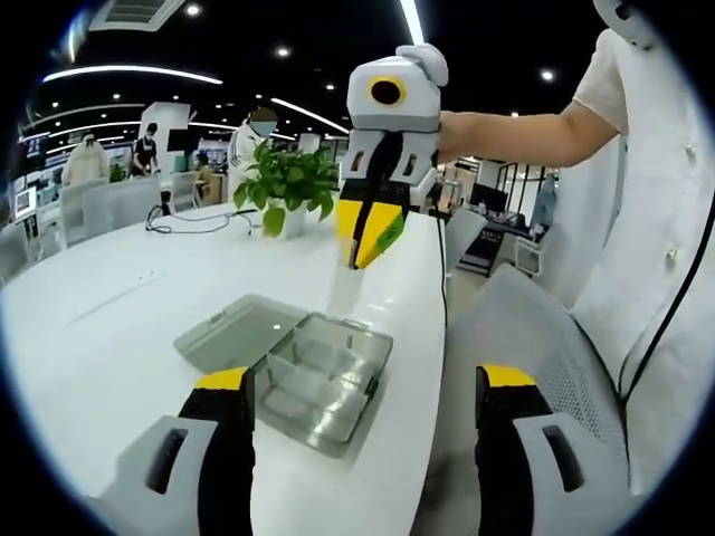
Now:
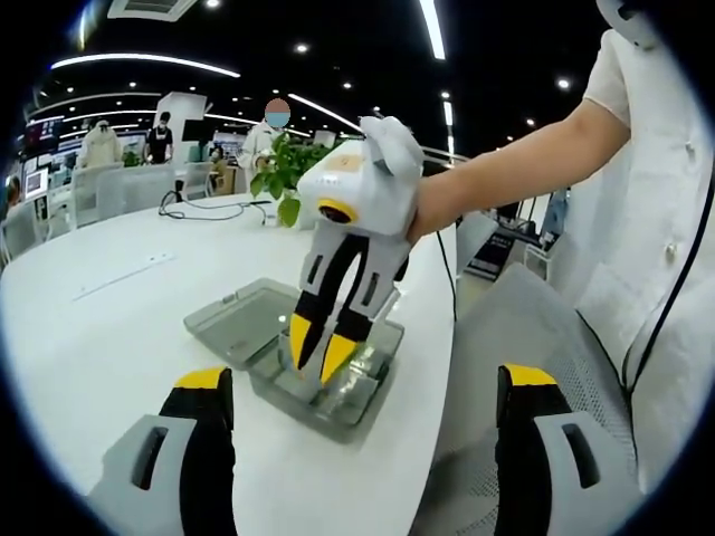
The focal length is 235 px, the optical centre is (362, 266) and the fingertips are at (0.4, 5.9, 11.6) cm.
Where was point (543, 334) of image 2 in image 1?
[536, 339]
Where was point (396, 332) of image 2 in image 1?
[384, 342]
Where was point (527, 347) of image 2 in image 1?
[520, 353]
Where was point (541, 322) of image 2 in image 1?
[534, 326]
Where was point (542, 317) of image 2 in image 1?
[535, 322]
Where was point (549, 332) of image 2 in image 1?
[542, 337]
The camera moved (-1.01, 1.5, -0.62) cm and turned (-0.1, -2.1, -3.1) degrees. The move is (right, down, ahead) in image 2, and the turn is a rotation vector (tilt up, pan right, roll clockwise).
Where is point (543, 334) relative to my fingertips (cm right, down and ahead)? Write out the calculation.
Same point in image 1: (536, 339)
Lens distortion: too large to triangulate
Depth by eye ≈ 21.0 cm
Right of the camera ≈ 21.5 cm
Down from the camera ≈ 8.1 cm
Offset = (right, down, depth) - fingertips = (21.5, 8.1, 21.0) - (0.4, 5.9, 11.6) = (21.1, 2.2, 9.4) cm
Between the fingers? no
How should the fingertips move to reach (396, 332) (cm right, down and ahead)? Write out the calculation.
Same point in image 1: (384, 342)
Lens distortion: too large to triangulate
Depth by eye ≈ 28.2 cm
Right of the camera ≈ 4.2 cm
Down from the camera ≈ 8.2 cm
Offset = (right, down, depth) - fingertips = (4.2, 8.2, 28.2) - (0.4, 5.9, 11.6) = (3.8, 2.3, 16.6) cm
Between the fingers? no
